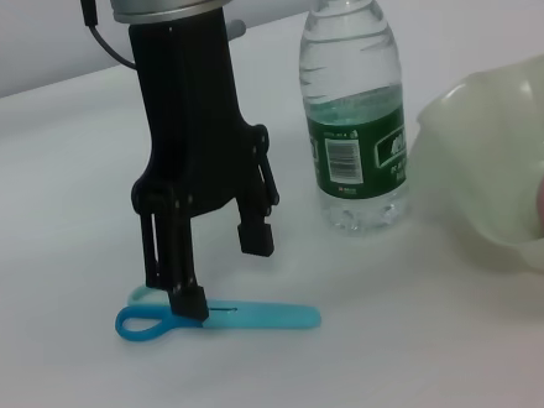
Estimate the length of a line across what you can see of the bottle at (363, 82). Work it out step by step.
Physical size ≈ 5.8 cm
Opposite edges: (302, 93), (401, 76)
Size in the image = √((401 − 302)² + (93 − 76)²) = 100 px
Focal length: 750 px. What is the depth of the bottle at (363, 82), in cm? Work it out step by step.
Depth = focal length × physical size ÷ size in the image = 750 × 5.8 ÷ 100 = 43.5 cm
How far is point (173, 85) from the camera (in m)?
0.35
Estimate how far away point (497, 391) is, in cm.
36.1
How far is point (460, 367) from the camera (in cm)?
37.7
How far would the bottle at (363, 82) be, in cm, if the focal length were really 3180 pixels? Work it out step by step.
Depth = focal length × physical size ÷ size in the image = 3180 × 5.8 ÷ 100 = 184.4 cm
